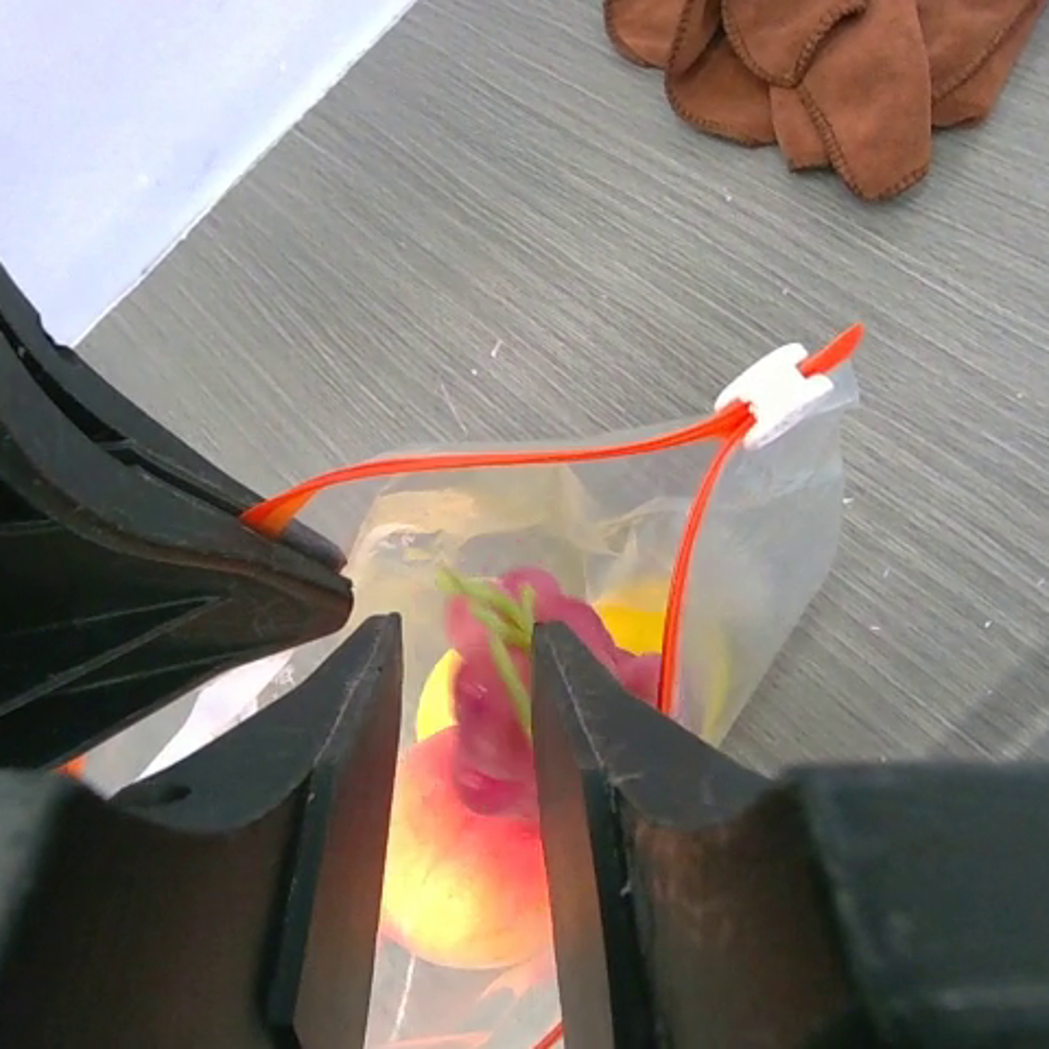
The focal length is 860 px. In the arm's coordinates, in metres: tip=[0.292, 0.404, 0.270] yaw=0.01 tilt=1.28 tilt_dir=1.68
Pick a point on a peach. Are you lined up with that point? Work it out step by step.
Peach: at (466, 905)
Going straight down, the gripper lands at: (648, 789)
Offset right in the image ≈ -0.043 m
Offset up in the image ≈ -0.045 m
Image right, in the arm's axes = (cos(yaw), sin(yaw)) = (cos(0.01), sin(0.01)) = (1.000, 0.010)
Image up, in the arm's axes = (-sin(yaw), cos(yaw)) = (-0.010, 1.000)
Move = offset right · image right + offset up · image up = -0.043 · (1.000, 0.010) + (-0.045) · (-0.010, 1.000) = (-0.043, -0.045) m
New position = tip + move = (0.292, 0.404) + (-0.043, -0.045) = (0.249, 0.359) m
Length of the move = √((-0.043)² + (-0.045)²) = 0.062 m
Lined up (within 0.02 m)? 0.062 ≥ 0.02, so no
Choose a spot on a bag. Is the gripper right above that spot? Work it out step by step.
Bag: at (728, 540)
Going straight down, the gripper lands at: (648, 789)
Offset right in the image ≈ 0.045 m
Offset up in the image ≈ 0.106 m
Image right, in the arm's axes = (cos(yaw), sin(yaw)) = (cos(0.01), sin(0.01)) = (1.000, 0.010)
Image up, in the arm's axes = (-sin(yaw), cos(yaw)) = (-0.010, 1.000)
Move = offset right · image right + offset up · image up = 0.045 · (1.000, 0.010) + 0.106 · (-0.010, 1.000) = (0.044, 0.106) m
New position = tip + move = (0.292, 0.404) + (0.044, 0.106) = (0.336, 0.510) m
Length of the move = √(0.044² + 0.106²) = 0.115 m
Lined up (within 0.02 m)? 0.115 ≥ 0.02, so no
